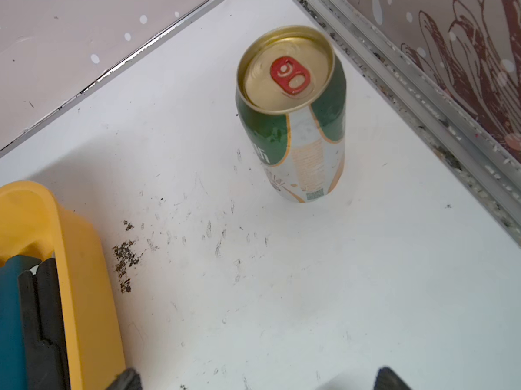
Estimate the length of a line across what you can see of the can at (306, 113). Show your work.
True span ≈ 6.1 cm
Opposite edges: (238, 112), (345, 115)
Apparent span = √((345 − 238)² + (115 − 112)²) = 107 px
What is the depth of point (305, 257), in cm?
24.2
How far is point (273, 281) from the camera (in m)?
0.24
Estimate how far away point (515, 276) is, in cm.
20.3
